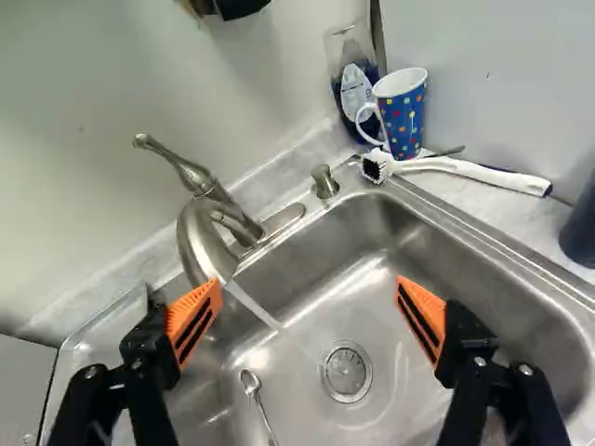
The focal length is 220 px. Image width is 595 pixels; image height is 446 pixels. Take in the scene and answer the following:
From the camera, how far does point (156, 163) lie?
1.346 ft

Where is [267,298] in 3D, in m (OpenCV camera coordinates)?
(-0.090, 0.154, 0.510)

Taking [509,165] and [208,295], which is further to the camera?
[509,165]

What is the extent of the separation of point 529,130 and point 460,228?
153mm

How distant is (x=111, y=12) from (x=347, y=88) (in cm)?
37.0

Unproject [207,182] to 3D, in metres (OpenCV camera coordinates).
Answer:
(-0.160, -0.080, 0.360)

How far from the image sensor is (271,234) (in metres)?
0.468

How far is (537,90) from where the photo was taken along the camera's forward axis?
0.839ft

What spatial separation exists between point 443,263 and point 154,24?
59.0 centimetres

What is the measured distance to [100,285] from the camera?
467 millimetres

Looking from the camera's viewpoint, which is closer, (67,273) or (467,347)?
(467,347)

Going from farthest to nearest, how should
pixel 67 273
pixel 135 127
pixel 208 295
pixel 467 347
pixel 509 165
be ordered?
1. pixel 67 273
2. pixel 135 127
3. pixel 509 165
4. pixel 208 295
5. pixel 467 347

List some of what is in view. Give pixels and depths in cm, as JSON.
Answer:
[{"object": "brush", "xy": [465, 170], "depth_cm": 37.0}, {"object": "sink", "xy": [307, 254], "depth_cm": 49.6}, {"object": "spotted mug", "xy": [404, 122], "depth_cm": 39.3}, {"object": "running tap", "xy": [197, 240], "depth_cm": 21.8}]

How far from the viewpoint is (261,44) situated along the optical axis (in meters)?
0.380

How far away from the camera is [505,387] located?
9.9 cm

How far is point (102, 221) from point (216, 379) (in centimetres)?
39.5

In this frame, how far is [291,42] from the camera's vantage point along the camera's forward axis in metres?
0.398

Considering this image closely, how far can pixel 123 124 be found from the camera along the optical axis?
357mm
